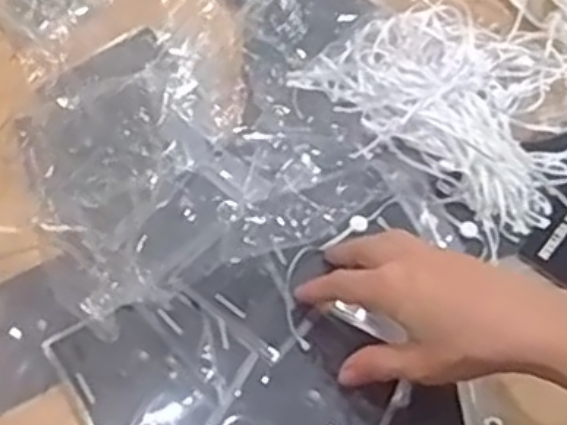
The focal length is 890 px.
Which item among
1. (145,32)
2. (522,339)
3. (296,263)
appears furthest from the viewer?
(145,32)

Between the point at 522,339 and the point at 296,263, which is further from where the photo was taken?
the point at 296,263

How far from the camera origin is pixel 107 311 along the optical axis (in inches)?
21.78

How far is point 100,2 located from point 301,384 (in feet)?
1.043

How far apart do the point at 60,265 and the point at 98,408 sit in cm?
9.9

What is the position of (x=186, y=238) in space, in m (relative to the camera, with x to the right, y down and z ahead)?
(-0.062, 0.016, 0.561)

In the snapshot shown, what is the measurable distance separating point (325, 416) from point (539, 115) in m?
0.257

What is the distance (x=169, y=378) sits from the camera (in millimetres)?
532

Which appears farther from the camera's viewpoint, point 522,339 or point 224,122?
point 224,122

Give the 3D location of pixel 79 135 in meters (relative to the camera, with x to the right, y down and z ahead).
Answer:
(-0.140, -0.053, 0.602)

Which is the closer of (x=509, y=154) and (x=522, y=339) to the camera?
(x=522, y=339)

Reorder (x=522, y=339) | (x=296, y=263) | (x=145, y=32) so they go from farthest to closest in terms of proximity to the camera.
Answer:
(x=145, y=32)
(x=296, y=263)
(x=522, y=339)

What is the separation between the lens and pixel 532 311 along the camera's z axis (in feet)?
1.487

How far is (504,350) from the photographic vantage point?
44.1 cm

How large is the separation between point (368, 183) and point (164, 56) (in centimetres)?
17.1

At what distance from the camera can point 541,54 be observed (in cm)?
64.1

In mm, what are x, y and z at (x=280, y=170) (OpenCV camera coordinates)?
(-3, -28, 599)

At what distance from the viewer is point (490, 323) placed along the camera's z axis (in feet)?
1.458

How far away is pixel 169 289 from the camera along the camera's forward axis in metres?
0.553

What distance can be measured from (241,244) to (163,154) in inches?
3.68

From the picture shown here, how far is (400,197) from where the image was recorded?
599 mm

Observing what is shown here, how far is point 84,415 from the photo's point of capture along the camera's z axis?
52.8 cm

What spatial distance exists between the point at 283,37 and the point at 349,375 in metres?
0.256
